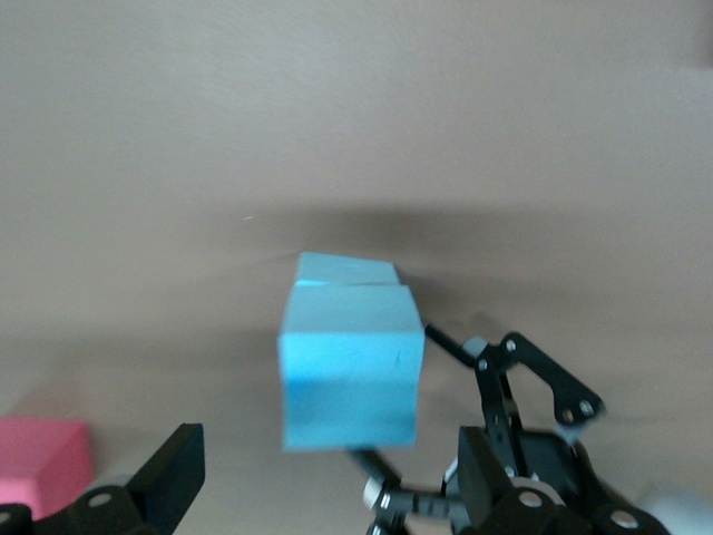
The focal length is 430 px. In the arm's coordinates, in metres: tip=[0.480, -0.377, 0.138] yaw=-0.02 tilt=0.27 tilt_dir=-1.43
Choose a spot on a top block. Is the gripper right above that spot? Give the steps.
Top block: pixel (351, 380)
Where the gripper would land: (333, 395)
Error right in the picture ~ 0.008 m
Error up in the picture ~ 0.006 m
Picture right, in the arm's axes = (cos(yaw), sin(yaw)) = (cos(-0.02), sin(-0.02)) = (1.000, -0.020)
Picture up, in the arm's axes = (-sin(yaw), cos(yaw)) = (0.020, 1.000)
Move = error right * picture right + error up * picture up = 0.008 * (1.000, -0.020) + 0.006 * (0.020, 1.000) = (0.008, 0.006) m
Goal = tip + move = (0.480, -0.377) + (0.008, 0.006) = (0.488, -0.371) m
Distance to move = sqrt(0.008**2 + 0.006**2) = 0.010 m
Lined up (within 0.02 m)? 0.010 < 0.02, so yes
